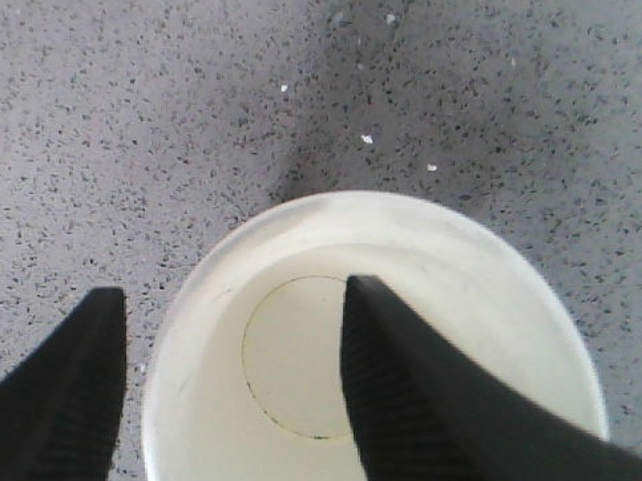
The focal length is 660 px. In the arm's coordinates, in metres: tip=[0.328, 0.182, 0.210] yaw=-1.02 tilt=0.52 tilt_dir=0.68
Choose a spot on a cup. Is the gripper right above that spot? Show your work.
Cup: at (243, 409)
Going straight down, the gripper lands at: (247, 296)
Offset right in the picture ≈ -0.003 m
Offset up in the picture ≈ -0.041 m
Picture right, in the arm's axes = (cos(yaw), sin(yaw)) = (cos(-1.02), sin(-1.02)) = (0.523, -0.852)
Picture up, in the arm's axes = (-sin(yaw), cos(yaw)) = (0.852, 0.523)
Move = offset right · picture right + offset up · picture up = -0.003 · (0.523, -0.852) + (-0.041) · (0.852, 0.523) = (-0.037, -0.019) m
Goal = tip + move = (0.328, 0.182) + (-0.037, -0.019) = (0.291, 0.163) m
Length of the move = √((-0.037)² + (-0.019)²) = 0.042 m
Lined up (within 0.02 m)? 0.042 ≥ 0.02, so no
